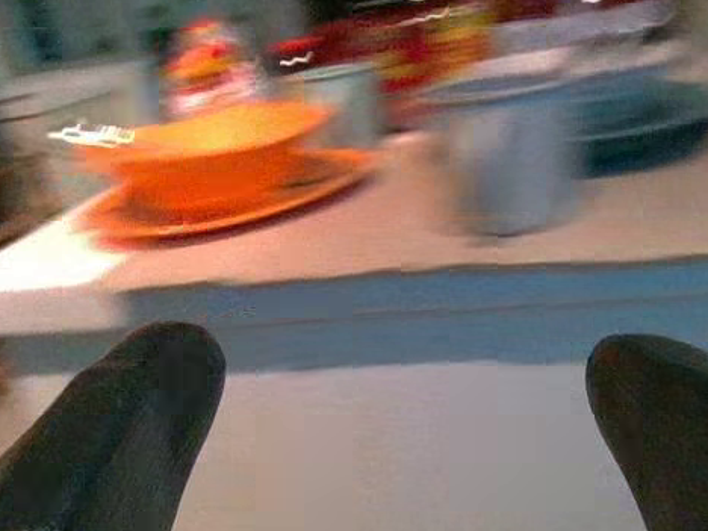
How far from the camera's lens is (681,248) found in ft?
1.006

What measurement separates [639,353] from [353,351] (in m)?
0.308

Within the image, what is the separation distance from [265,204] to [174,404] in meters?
0.381

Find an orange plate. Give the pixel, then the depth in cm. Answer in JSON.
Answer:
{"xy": [233, 201], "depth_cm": 44.0}

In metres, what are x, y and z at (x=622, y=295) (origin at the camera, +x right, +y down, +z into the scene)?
(0.143, 0.016, 0.326)

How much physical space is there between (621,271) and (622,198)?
86 mm

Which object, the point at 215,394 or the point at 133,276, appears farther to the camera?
the point at 133,276

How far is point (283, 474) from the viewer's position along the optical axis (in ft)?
1.472

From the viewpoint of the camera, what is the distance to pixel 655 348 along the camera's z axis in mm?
88

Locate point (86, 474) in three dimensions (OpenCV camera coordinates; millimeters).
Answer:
(-27, 21, 61)

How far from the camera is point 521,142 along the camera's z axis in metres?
0.324

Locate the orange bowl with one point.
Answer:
[209,150]

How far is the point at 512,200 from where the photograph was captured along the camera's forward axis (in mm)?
335

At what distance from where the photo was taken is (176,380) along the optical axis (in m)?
0.084

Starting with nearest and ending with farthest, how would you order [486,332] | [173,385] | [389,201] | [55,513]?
[55,513], [173,385], [486,332], [389,201]

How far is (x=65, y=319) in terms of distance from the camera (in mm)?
395

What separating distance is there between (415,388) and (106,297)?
20.1cm

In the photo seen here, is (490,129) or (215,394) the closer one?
(215,394)

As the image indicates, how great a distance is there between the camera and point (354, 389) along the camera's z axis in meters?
0.404

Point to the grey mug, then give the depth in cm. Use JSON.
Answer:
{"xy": [512, 158], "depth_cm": 32.5}
